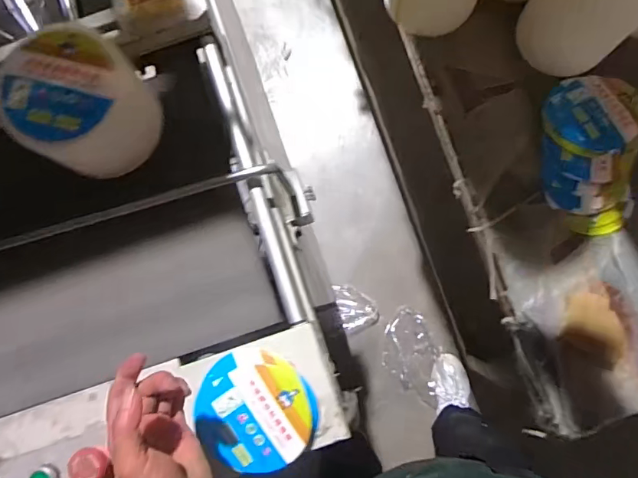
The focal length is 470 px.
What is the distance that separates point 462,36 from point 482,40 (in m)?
0.029

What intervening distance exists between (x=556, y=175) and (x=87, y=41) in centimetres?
57.3

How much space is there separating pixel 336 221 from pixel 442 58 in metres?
0.658

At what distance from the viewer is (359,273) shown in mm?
1245

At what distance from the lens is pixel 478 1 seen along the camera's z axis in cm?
64.2

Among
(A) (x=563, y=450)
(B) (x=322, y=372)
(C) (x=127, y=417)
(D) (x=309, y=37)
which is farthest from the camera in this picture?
(D) (x=309, y=37)

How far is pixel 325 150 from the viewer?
1.316 meters

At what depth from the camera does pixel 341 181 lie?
128.2 centimetres

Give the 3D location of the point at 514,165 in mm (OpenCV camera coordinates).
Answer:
(266, -100, 637)

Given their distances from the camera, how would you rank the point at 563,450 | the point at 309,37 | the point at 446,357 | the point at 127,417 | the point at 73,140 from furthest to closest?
the point at 309,37
the point at 446,357
the point at 563,450
the point at 73,140
the point at 127,417

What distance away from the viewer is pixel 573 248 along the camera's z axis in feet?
2.024

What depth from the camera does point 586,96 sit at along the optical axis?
63.1 centimetres

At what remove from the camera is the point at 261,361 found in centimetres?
51.1

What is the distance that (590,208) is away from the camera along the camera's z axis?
61.5 cm

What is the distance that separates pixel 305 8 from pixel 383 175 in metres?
0.514

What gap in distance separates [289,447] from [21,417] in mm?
309

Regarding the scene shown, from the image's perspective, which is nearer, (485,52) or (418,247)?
(485,52)

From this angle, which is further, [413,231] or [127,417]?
[413,231]

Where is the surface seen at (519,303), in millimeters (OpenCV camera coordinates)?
(264, 85, 612)

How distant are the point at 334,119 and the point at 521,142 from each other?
2.476 feet

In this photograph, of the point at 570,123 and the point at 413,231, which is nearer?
the point at 570,123

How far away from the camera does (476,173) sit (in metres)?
0.642

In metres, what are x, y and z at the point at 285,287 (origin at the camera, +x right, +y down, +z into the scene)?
(-0.038, 0.055, 0.534)
